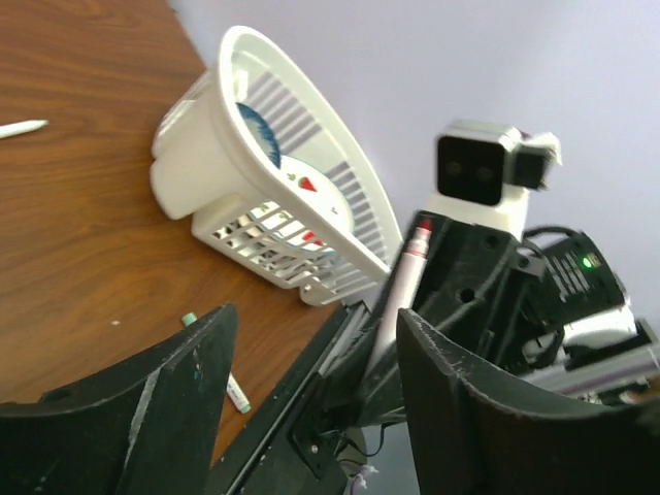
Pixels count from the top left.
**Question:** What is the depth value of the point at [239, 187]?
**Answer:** approximately 41.2 cm

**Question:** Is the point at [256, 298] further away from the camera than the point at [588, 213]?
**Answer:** nope

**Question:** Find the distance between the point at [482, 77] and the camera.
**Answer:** approximately 66.0 cm

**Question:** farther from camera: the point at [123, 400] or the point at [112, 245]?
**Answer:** the point at [112, 245]

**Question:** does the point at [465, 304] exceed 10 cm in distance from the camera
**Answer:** yep

